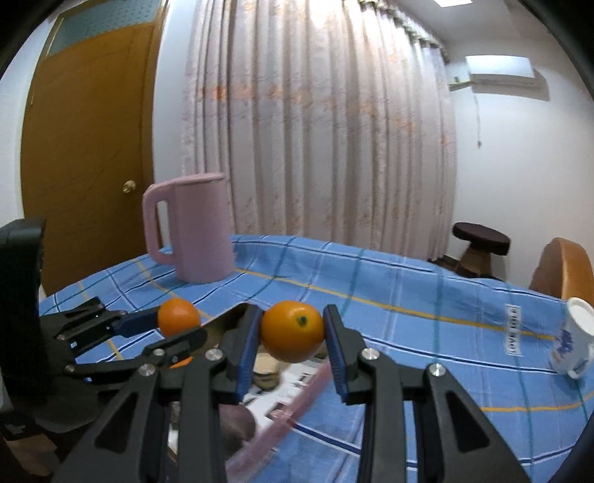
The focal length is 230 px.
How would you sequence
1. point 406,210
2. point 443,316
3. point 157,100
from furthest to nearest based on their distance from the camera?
point 406,210, point 157,100, point 443,316

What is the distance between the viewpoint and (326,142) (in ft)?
3.84

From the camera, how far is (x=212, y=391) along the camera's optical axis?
0.197 ft

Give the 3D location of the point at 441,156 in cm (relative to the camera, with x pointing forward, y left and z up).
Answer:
(170.5, -148.5, 95.5)

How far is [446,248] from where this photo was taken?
2153 mm

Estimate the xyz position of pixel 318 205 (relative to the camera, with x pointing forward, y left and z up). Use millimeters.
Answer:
(1310, -166, 288)

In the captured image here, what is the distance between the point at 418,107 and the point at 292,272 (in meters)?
1.96

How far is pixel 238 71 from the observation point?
82.1 cm

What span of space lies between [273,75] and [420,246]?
189.4 centimetres

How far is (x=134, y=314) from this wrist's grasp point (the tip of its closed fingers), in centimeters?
13.0

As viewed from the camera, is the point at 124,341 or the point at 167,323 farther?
the point at 124,341

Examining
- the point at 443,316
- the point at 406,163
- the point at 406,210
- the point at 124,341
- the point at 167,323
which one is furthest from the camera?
the point at 406,210

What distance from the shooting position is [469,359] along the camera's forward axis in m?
0.21

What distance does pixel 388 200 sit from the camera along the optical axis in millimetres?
1521

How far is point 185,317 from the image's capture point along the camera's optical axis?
157 mm

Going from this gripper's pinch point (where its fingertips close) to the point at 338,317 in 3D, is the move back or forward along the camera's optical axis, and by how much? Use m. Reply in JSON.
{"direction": "back", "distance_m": 0.029}

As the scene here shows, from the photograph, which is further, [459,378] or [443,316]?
[443,316]

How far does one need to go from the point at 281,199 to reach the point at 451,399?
113.7 cm

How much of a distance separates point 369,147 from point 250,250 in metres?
1.15

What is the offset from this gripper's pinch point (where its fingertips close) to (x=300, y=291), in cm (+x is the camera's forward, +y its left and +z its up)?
(27.3, -1.8, -3.0)

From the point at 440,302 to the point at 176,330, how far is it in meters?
0.36

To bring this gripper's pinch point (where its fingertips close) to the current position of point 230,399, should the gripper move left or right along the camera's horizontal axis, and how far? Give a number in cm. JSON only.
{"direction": "left", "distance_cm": 2.1}

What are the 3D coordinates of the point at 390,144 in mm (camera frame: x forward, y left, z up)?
(1368, -713, 781)

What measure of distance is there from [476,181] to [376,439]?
270.7 centimetres

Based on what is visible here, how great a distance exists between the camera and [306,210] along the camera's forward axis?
132.8 centimetres

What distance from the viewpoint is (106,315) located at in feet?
0.44

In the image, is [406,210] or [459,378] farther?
[406,210]
